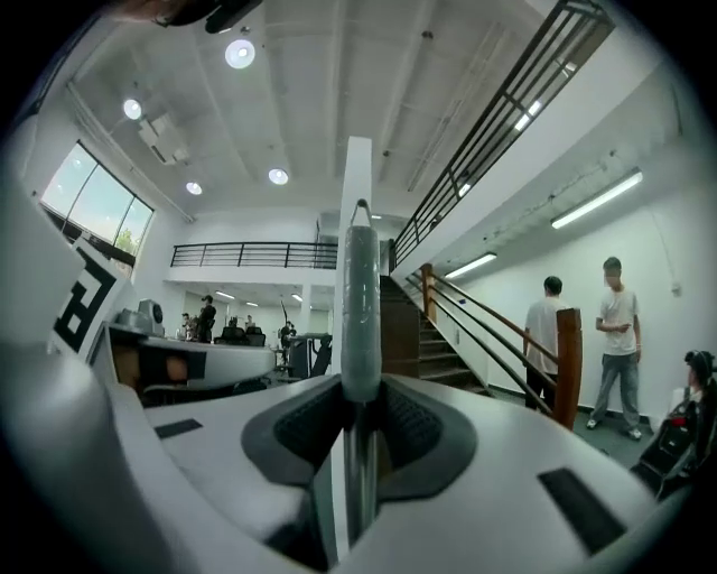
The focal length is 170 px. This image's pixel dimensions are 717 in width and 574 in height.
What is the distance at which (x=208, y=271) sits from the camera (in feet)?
12.801

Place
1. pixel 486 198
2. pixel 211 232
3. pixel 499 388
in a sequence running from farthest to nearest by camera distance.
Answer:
pixel 211 232 → pixel 499 388 → pixel 486 198

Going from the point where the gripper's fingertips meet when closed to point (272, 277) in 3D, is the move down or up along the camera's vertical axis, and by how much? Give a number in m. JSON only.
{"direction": "up", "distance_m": 0.419}

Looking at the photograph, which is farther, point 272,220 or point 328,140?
point 272,220

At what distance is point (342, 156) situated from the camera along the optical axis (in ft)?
12.666

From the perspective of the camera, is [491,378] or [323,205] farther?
[323,205]

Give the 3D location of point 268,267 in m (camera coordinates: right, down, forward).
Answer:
(-2.595, -0.649, 4.220)

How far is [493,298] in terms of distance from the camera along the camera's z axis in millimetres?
2641

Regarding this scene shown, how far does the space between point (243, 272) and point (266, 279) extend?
2.400 feet

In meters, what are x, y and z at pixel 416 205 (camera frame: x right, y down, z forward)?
(1.816, -2.958, 5.340)

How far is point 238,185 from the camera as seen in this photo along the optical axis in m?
4.335

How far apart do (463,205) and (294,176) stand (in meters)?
4.880

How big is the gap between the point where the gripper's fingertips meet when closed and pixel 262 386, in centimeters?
232.5

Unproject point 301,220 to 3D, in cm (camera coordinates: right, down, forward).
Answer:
(-199.5, -229.3, 504.5)

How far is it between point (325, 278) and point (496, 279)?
152.46 inches

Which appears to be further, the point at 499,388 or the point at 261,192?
the point at 261,192

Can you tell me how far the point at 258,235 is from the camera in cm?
455.5

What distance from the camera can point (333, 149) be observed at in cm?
362.6

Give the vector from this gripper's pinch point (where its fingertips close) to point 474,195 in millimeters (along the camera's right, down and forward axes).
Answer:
(1249, -1126, 1440)

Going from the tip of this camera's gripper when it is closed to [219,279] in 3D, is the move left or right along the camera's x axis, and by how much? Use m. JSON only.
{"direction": "left", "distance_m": 4.070}

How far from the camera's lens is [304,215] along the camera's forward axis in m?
5.095

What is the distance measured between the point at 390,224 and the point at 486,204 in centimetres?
464.9

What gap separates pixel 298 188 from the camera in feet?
15.499

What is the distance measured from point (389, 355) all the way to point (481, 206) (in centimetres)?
191.2

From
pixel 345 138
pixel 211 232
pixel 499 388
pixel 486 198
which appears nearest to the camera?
pixel 486 198

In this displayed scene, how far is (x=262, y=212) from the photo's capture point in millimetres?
4804

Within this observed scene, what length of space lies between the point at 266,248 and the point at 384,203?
153.94 inches
